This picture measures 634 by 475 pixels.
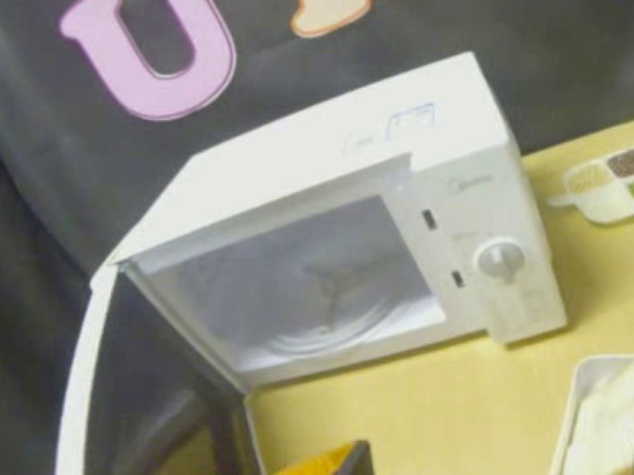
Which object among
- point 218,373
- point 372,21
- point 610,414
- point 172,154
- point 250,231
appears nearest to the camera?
point 610,414

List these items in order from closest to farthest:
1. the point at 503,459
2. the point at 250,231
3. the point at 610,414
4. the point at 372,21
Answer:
the point at 610,414 → the point at 503,459 → the point at 250,231 → the point at 372,21

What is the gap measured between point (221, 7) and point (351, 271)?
0.475m

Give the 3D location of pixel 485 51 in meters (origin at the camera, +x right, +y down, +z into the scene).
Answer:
(0.229, -0.312, 0.687)

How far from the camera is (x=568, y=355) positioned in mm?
453

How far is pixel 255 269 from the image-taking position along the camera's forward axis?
752 millimetres

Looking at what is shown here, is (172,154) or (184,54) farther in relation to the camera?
(172,154)

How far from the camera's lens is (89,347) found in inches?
16.18

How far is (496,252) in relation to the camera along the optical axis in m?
0.418

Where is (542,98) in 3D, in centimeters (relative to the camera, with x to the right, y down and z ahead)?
(33.5, -24.8, 72.1)

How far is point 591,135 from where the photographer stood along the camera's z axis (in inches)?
29.23

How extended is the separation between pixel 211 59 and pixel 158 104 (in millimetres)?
129

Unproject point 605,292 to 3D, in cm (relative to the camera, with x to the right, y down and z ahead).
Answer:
(30.2, 6.9, 48.8)

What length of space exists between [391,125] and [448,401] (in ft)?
1.025

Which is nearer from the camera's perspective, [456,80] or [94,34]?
[456,80]

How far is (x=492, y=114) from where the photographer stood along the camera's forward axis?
15.88 inches

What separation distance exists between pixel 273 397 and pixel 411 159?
39.1 centimetres

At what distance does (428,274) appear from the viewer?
0.496 meters

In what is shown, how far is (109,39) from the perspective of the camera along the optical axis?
747 mm

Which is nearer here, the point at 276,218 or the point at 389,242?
the point at 276,218

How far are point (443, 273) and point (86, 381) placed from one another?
34.7 centimetres

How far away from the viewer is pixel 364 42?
27.82 inches

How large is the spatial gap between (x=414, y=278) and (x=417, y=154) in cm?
24.3
